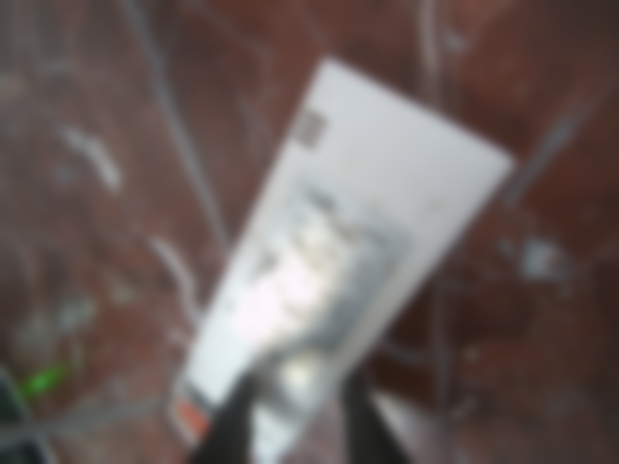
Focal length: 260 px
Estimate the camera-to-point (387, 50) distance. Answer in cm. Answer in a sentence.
The camera sees point (387, 50) at a depth of 8.0 cm.

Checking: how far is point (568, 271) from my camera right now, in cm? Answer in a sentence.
The distance from the camera to point (568, 271) is 7.4 cm.

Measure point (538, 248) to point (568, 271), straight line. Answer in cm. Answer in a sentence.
The estimated distance from point (568, 271) to point (538, 248) is 0.9 cm.

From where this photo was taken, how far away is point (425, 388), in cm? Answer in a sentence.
Looking through the camera, point (425, 388) is about 9.1 cm away.

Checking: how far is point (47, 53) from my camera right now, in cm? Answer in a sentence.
From the lens, point (47, 53) is about 13.2 cm away.

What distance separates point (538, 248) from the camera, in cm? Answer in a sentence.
The range from the camera to point (538, 248) is 7.5 cm.

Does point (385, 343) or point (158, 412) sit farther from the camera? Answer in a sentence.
Out of point (385, 343) and point (158, 412), the one further from the camera is point (158, 412).

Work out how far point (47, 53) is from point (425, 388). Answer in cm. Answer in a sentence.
The direct distance between point (47, 53) and point (425, 388) works out to 23.1 cm.

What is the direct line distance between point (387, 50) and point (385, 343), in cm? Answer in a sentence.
The Euclidean distance from point (387, 50) to point (385, 343) measures 8.9 cm.

